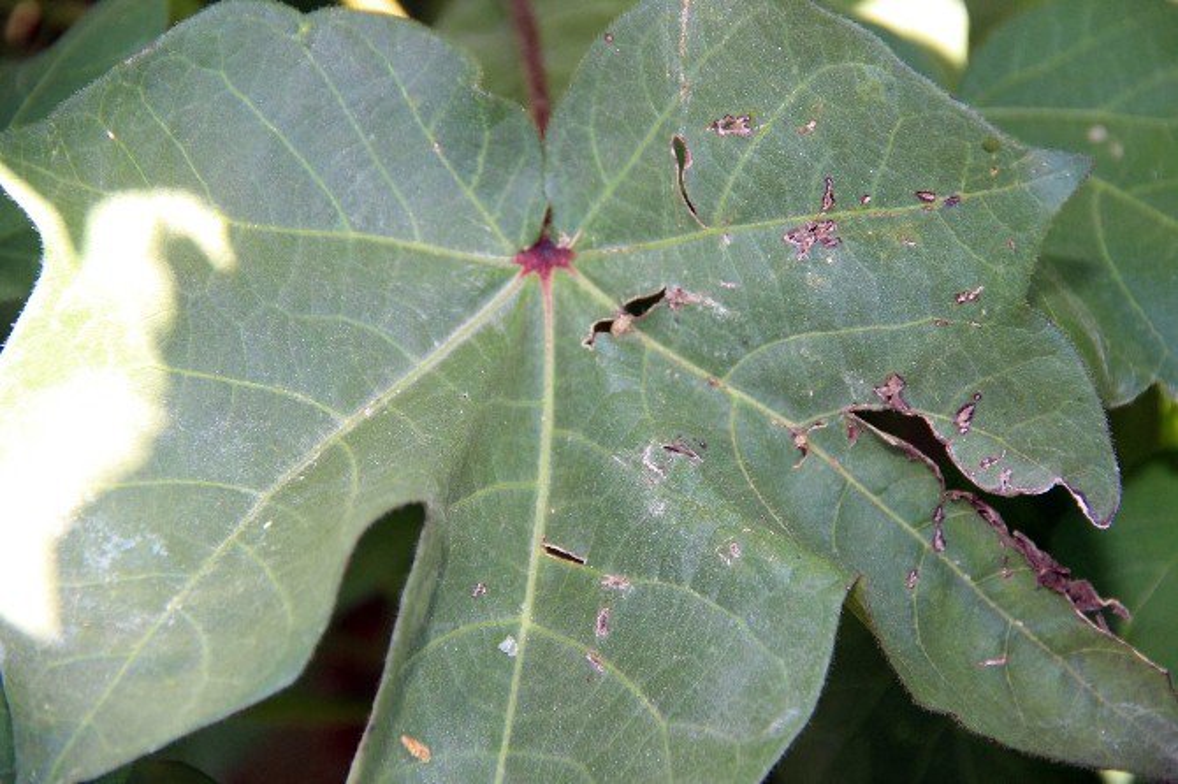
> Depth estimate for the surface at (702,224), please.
21.6 cm, roughly.
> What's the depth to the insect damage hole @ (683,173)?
The camera is 21.5 cm from the insect damage hole @ (683,173).
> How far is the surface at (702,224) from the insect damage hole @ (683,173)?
~0.7 cm
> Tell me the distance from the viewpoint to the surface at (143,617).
The surface at (143,617) sits about 19.2 cm away.
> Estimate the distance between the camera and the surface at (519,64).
The surface at (519,64) sits about 27.6 cm away.
